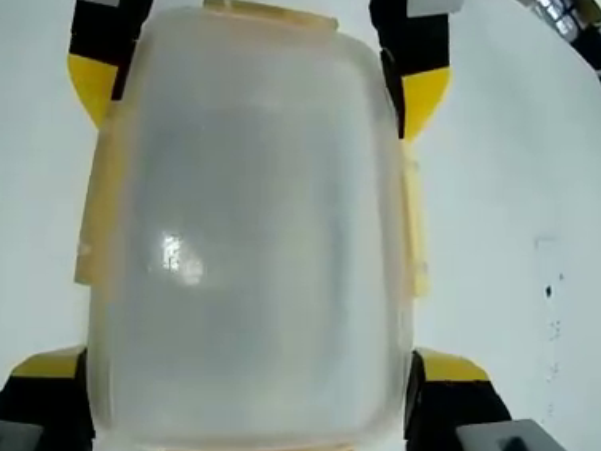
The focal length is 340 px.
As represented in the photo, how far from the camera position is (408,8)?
86 millimetres

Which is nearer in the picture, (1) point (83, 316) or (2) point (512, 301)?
(1) point (83, 316)

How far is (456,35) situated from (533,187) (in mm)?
176

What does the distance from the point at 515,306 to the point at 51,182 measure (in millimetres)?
340

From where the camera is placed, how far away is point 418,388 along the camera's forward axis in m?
0.088

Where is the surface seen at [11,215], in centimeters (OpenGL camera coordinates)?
(-15.3, 0.3, -13.3)

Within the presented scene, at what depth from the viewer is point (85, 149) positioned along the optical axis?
0.508ft

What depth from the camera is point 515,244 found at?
0.249 metres

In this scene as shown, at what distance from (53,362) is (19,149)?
5.55 inches

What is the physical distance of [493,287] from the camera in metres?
0.229

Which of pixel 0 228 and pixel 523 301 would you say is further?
pixel 523 301

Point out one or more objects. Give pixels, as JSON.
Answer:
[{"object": "container", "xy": [249, 249]}]

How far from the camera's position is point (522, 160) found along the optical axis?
28.2cm

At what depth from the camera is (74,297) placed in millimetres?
138

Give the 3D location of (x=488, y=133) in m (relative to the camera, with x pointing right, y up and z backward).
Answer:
(0.176, 0.080, -0.269)

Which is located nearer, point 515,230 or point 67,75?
point 67,75

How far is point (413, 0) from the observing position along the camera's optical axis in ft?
0.272

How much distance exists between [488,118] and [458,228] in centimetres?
13.0
